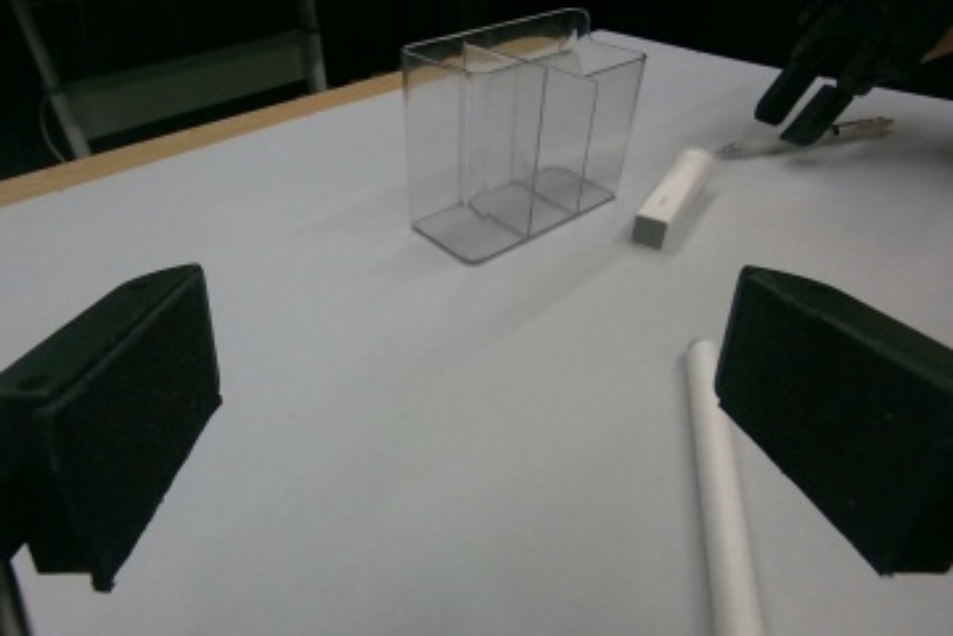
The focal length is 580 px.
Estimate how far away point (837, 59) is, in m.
0.392
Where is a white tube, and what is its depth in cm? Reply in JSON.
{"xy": [737, 602], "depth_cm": 16.3}
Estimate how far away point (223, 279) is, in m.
0.315
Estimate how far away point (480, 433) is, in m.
0.227
